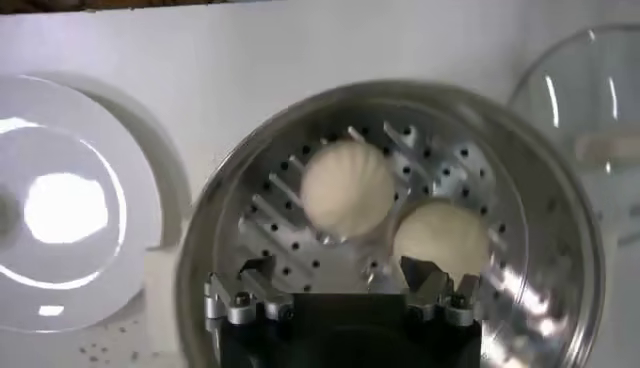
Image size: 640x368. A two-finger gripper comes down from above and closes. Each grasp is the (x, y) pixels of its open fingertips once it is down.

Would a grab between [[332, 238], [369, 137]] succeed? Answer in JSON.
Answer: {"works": true}

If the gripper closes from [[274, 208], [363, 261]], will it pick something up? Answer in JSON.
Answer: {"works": false, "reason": "slips"}

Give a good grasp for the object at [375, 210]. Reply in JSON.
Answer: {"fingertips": [[300, 216], [392, 158]]}

